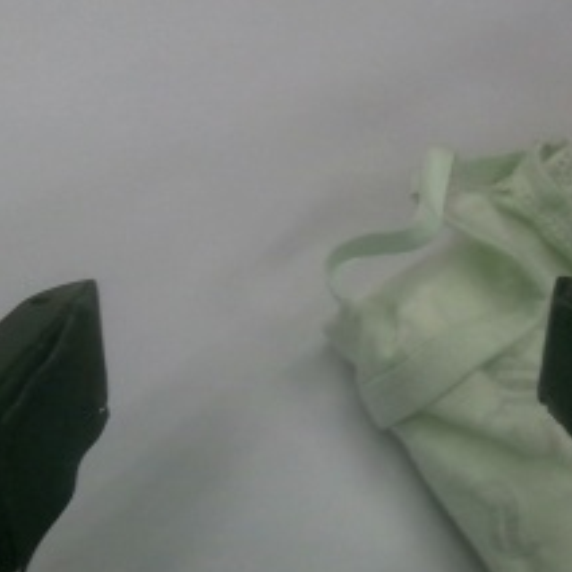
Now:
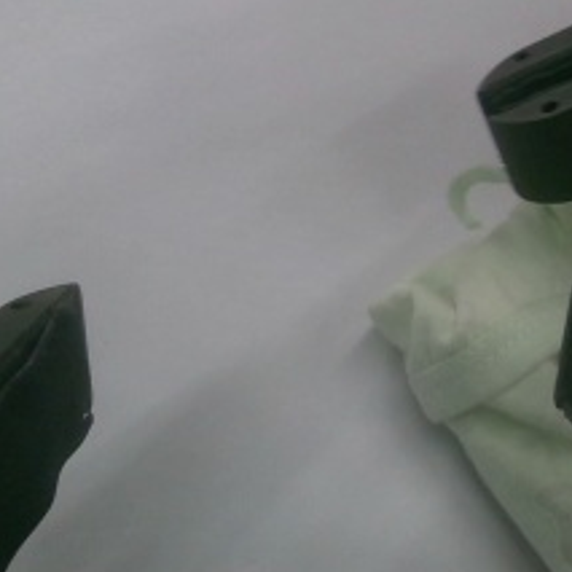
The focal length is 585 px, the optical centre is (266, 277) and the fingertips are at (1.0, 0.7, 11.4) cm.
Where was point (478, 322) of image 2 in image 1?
[416, 338]
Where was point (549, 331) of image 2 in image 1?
[478, 344]
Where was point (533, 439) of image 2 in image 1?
[465, 440]
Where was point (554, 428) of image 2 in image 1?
[483, 430]
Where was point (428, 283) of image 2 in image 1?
[376, 302]
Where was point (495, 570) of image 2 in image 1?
[436, 559]
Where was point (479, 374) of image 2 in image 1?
[417, 384]
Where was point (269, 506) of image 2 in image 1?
[242, 506]
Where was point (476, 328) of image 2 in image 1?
[414, 344]
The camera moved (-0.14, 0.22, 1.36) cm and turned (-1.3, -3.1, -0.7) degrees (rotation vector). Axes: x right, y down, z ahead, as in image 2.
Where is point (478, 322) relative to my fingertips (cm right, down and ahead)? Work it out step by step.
Same point in image 1: (416, 338)
Lens distortion: small
Without the rotation = (416, 338) rotated by (1.3, 3.1, 0.7) degrees = (449, 327)
Shift in x = 449 − 478 = -29 px
Pixels from centre = 449 − 266 = 183 px
Depth = (focal length × move right − pixels from centre × move ahead) ÷ shift = (585 × (-0.14) − 183 × 1.36) ÷ (-29) = (-81.9 − 248.88) ÷ (-29) = -330.78 ÷ (-29) = 11.4 cm
Right of the camera = (x − centre x) × depth ÷ focal length = (478 − 266) × 11.4 ÷ 585 = 4.1 cm
Down from the camera = (y − centre y) × depth ÷ focal length = (322 − 277) × 11.4 ÷ 585 = 0.9 cm
From the fingertips = (right, down, depth) − fingertips = (4.1, 0.9, 11.4) − (1.0, 0.7, 11.4) = (3.1, 0.2, 0.0) cm
Between the fingers? maybe
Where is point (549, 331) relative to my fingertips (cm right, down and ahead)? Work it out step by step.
Same point in image 1: (478, 344)
Lens distortion: small
Without the rotation = (478, 344) rotated by (1.3, 3.1, 0.7) degrees = (513, 335)
Shift in x = 513 − 549 = -36 px
Pixels from centre = 513 − 266 = 247 px
Depth = (focal length × move right − pixels from centre × move ahead) ÷ shift = (585 × (-0.14) − 247 × 1.36) ÷ (-36) = (-81.9 − 335.92) ÷ (-36) = -417.82 ÷ (-36) = 11.6 cm
Right of the camera = (x − centre x) × depth ÷ focal length = (549 − 266) × 11.6 ÷ 585 = 5.6 cm
Down from the camera = (y − centre y) × depth ÷ focal length = (331 − 277) × 11.6 ÷ 585 = 1.1 cm
From the fingertips = (right, down, depth) − fingertips = (5.6, 1.1, 11.6) − (1.0, 0.7, 11.4) = (4.6, 0.4, 0.2) cm
Between the fingers? maybe
